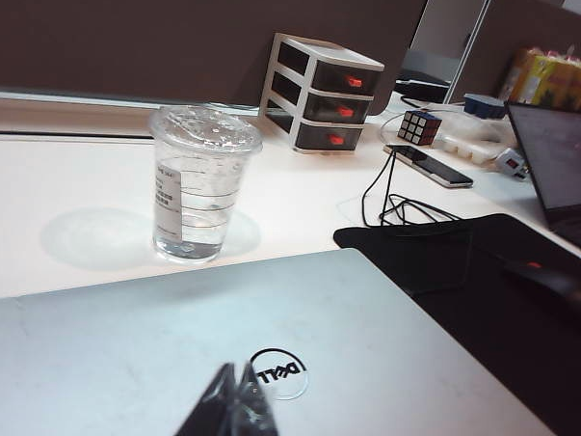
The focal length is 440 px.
<question>If this photo were rotated 180 degrees, would the laptop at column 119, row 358 end up right of centre?</question>
<answer>yes</answer>
<question>If each object's y is its pixel distance from the top edge of the image, which is nearer zero, the cup or the laptop?</question>
<answer>the cup</answer>
<question>In a top-to-bottom list of what's in the photo, would the laptop be placed after the cup?</question>
<answer>yes</answer>
<question>Would a rule saying the gripper must be to the left of the laptop, in the camera's view, be satisfied?</question>
<answer>no</answer>
